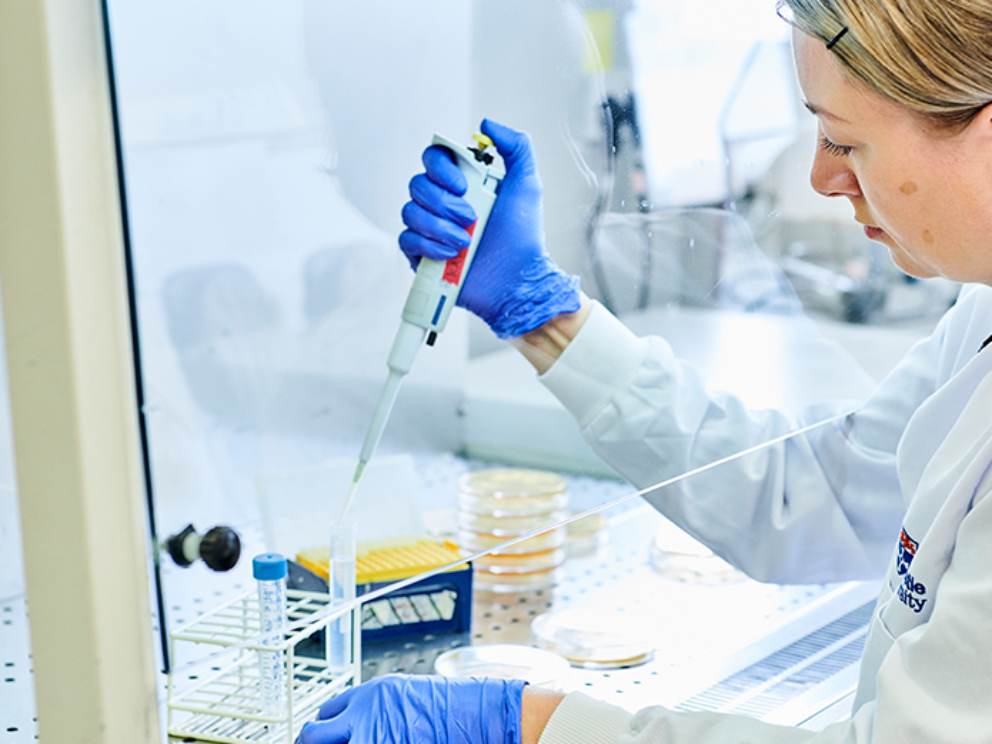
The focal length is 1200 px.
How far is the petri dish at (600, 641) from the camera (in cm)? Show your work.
Endpoints: (533, 637), (652, 637)
Real size ~ 14.2 cm
Apparent size = 652 - 533 = 119 px
Distance from the camera = focal length * real size / apparent size = 1200 * 14.2 / 119 = 143.2 cm
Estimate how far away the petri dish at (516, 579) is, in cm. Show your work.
Endpoints: (473, 582), (556, 579)
Real size ~ 11.0 cm
Apparent size = sqrt((556 - 473)**2 + (582 - 579)**2) = 83 px
Distance from the camera = focal length * real size / apparent size = 1200 * 11.0 / 83 = 159.0 cm
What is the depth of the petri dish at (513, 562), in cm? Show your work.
Endpoints: (473, 567), (565, 558)
Real size ~ 12.2 cm
Apparent size = sqrt((565 - 473)**2 + (567 - 558)**2) = 92 px
Distance from the camera = focal length * real size / apparent size = 1200 * 12.2 / 92 = 159.1 cm
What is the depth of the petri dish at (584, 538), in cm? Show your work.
Endpoints: (587, 515), (587, 556)
Real size ~ 6.0 cm
Apparent size = 556 - 515 = 41 px
Distance from the camera = focal length * real size / apparent size = 1200 * 6.0 / 41 = 175.6 cm
